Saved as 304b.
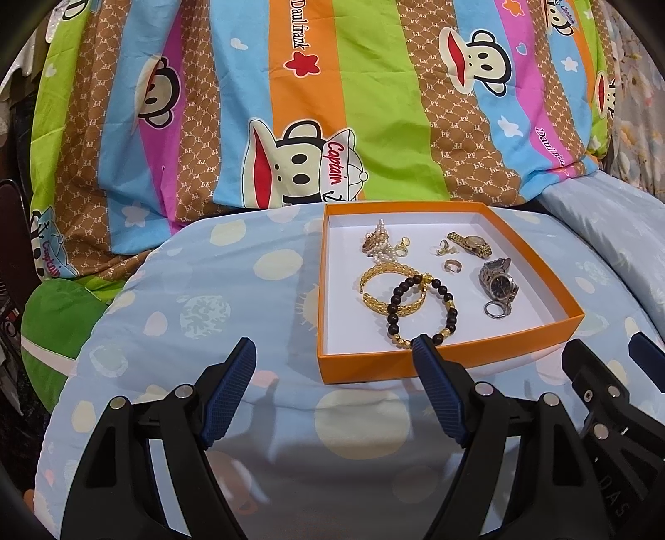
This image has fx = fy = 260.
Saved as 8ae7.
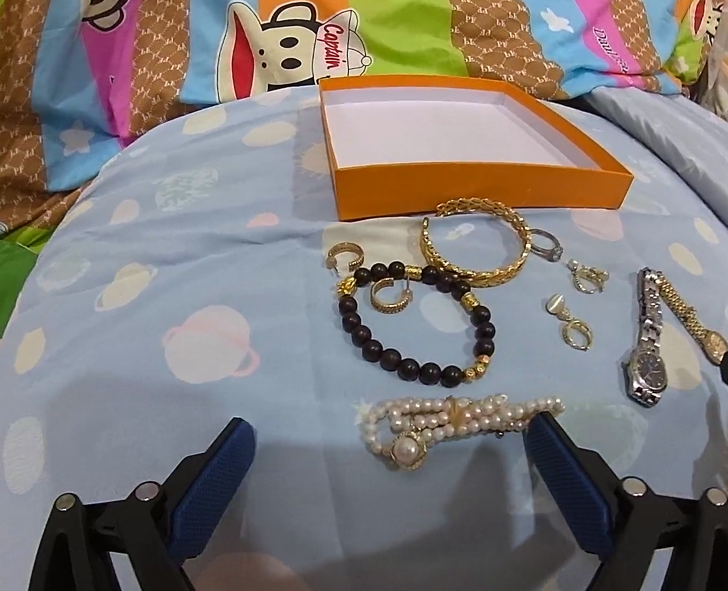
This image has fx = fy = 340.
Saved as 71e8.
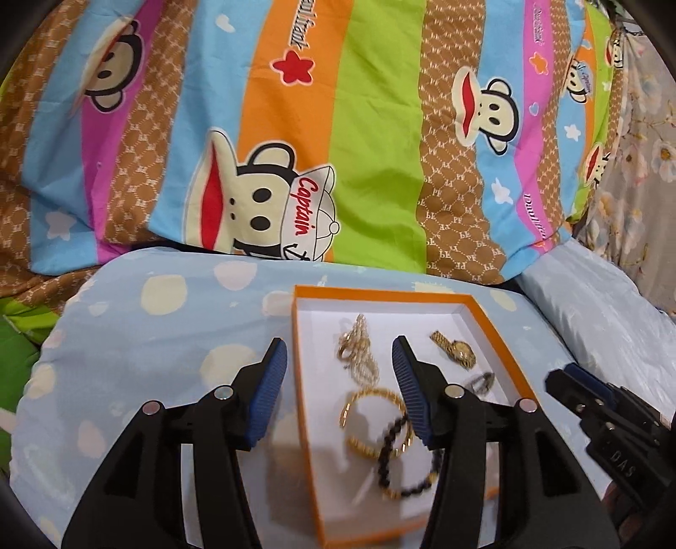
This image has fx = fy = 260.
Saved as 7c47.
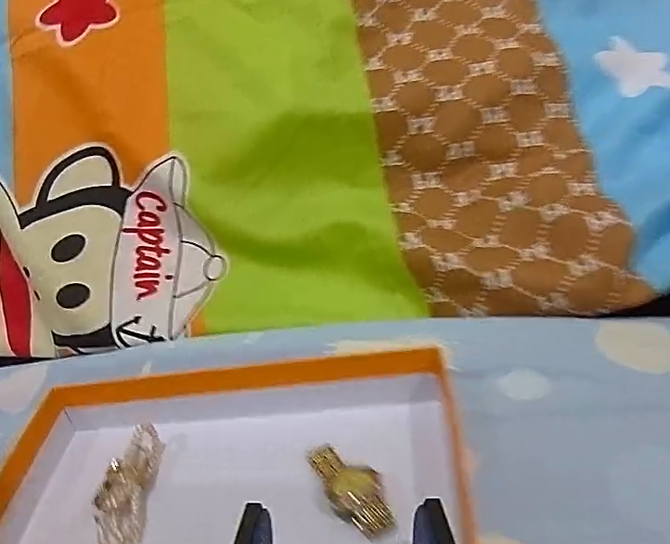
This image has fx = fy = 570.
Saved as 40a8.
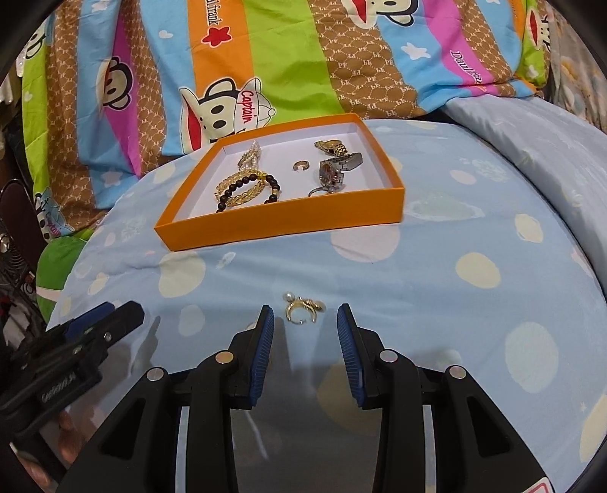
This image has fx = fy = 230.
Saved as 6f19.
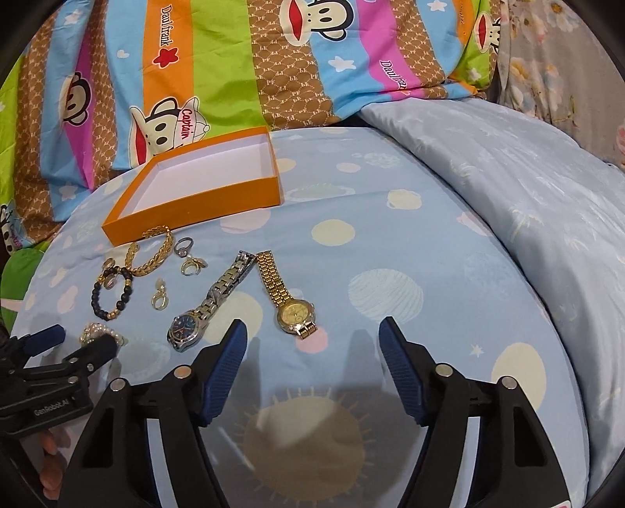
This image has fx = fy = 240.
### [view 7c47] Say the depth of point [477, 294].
34 cm.

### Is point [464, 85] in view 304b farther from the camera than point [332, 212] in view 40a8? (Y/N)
Y.

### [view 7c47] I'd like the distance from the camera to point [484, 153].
38 cm.

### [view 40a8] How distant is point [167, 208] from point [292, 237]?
13 cm.

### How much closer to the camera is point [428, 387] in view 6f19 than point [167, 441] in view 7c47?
20 cm.

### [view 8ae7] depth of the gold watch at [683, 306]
13 cm.

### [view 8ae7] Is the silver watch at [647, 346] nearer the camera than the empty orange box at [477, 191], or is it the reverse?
The silver watch.

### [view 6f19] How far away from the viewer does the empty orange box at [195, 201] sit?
21 cm.

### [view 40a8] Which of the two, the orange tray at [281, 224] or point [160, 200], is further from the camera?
Point [160, 200].

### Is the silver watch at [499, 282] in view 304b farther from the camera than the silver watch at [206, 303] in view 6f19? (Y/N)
Y.

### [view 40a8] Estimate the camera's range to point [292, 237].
18 cm.

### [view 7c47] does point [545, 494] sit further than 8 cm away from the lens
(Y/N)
Y.

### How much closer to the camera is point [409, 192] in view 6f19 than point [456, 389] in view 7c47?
4 cm.

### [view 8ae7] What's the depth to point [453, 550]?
8 cm.

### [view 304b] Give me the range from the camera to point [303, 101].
38 cm.

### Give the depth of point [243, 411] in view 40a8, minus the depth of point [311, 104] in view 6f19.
-31 cm.

